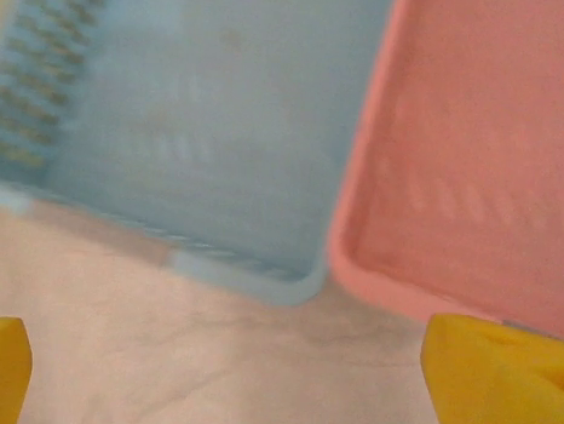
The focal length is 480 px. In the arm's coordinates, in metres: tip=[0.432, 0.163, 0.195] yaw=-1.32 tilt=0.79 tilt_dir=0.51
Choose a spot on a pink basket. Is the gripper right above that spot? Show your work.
Pink basket: at (473, 211)
Going straight down, the gripper lands at: (306, 319)
Gap right in the image ≈ 0.090 m
Gap up in the image ≈ 0.053 m
Image right, in the arm's axes = (cos(yaw), sin(yaw)) = (cos(-1.32), sin(-1.32)) = (0.248, -0.969)
Image up, in the arm's axes = (-sin(yaw), cos(yaw)) = (0.969, 0.248)
Move = gap right · image right + gap up · image up = 0.090 · (0.248, -0.969) + 0.053 · (0.969, 0.248) = (0.074, -0.074) m
Goal = tip + move = (0.432, 0.163) + (0.074, -0.074) = (0.506, 0.089) m
Distance to move = √(0.074² + (-0.074)²) = 0.105 m
Lined up (within 0.02 m)? 0.105 ≥ 0.02, so no
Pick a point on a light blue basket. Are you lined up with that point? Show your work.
Light blue basket: at (172, 93)
Going straight down, the gripper lands at: (306, 319)
Gap right in the image ≈ -0.079 m
Gap up in the image ≈ 0.143 m
Image right, in the arm's axes = (cos(yaw), sin(yaw)) = (cos(-1.32), sin(-1.32)) = (0.248, -0.969)
Image up, in the arm's axes = (-sin(yaw), cos(yaw)) = (0.969, 0.248)
Move = gap right · image right + gap up · image up = -0.079 · (0.248, -0.969) + 0.143 · (0.969, 0.248) = (0.119, 0.112) m
Goal = tip + move = (0.432, 0.163) + (0.119, 0.112) = (0.551, 0.275) m
Distance to move = √(0.119² + 0.112²) = 0.163 m
Lined up (within 0.02 m)? 0.163 ≥ 0.02, so no
